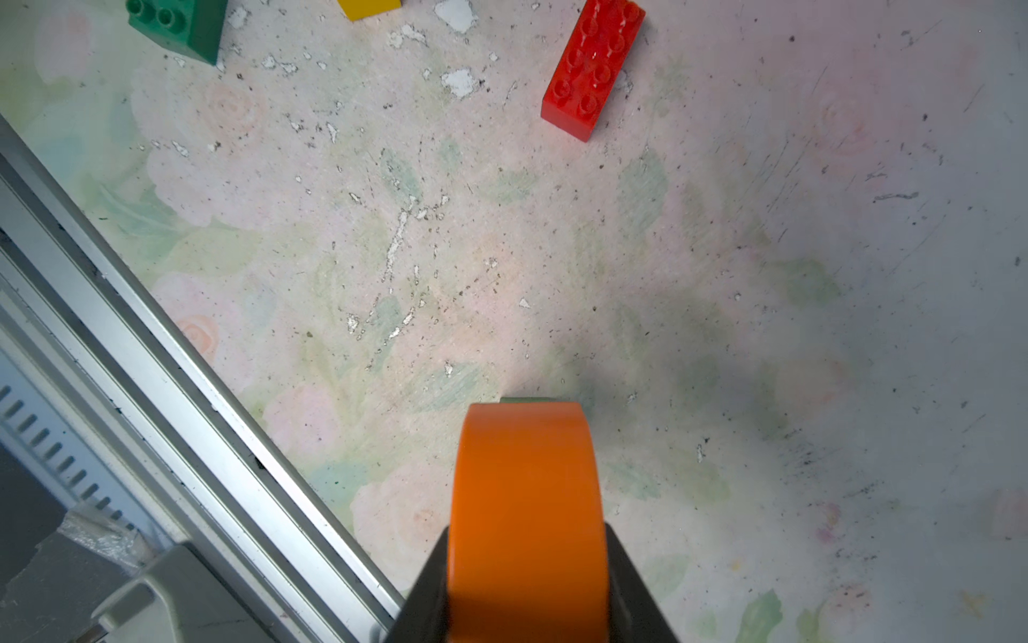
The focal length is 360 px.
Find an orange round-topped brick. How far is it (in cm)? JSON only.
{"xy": [526, 556], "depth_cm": 7.1}
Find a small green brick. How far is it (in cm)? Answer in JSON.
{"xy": [180, 25], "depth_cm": 19.5}
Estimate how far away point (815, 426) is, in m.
0.245
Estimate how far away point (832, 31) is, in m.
0.222
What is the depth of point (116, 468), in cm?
23.7
